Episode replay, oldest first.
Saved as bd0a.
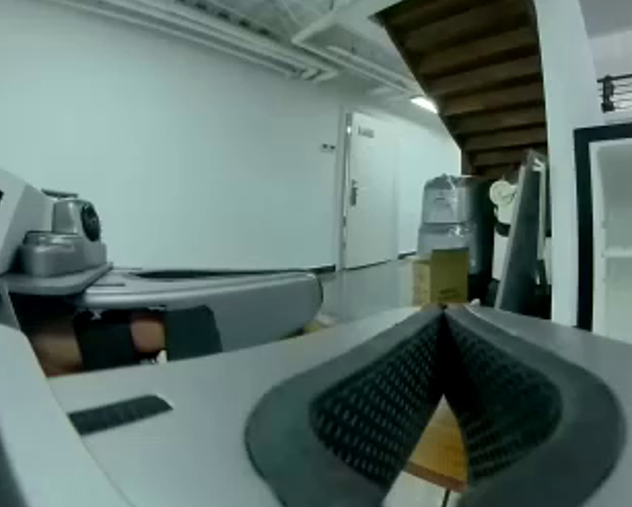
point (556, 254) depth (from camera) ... 1.33 m
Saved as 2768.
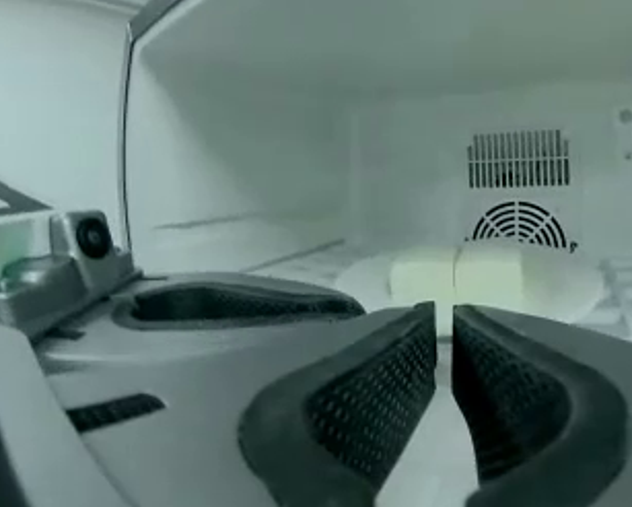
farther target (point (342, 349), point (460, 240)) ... Point (460, 240)
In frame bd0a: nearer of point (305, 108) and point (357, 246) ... Point (305, 108)
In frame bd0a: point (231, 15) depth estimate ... 3.01 m
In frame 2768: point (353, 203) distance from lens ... 0.35 m
